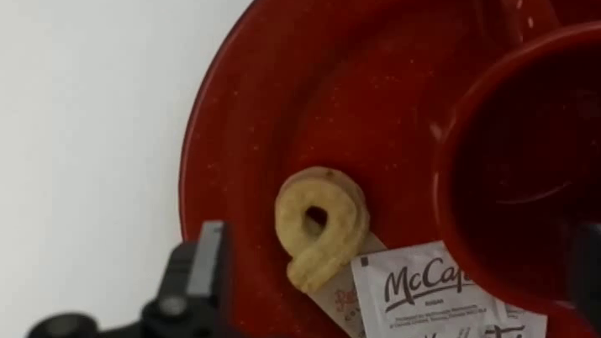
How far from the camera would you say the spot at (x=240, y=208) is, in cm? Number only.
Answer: 26.6
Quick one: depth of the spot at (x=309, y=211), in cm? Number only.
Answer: 27.0
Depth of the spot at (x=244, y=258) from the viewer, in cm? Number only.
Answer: 27.1
